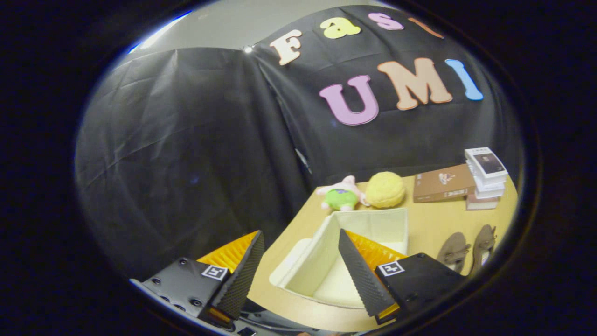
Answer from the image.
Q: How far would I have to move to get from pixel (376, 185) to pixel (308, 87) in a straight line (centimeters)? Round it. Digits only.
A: 81
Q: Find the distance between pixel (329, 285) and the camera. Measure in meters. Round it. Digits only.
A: 0.30
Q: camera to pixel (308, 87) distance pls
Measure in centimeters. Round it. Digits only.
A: 85
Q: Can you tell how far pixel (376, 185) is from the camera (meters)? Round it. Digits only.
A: 0.54
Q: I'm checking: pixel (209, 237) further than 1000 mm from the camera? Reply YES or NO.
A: NO
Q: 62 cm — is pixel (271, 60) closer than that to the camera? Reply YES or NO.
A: NO
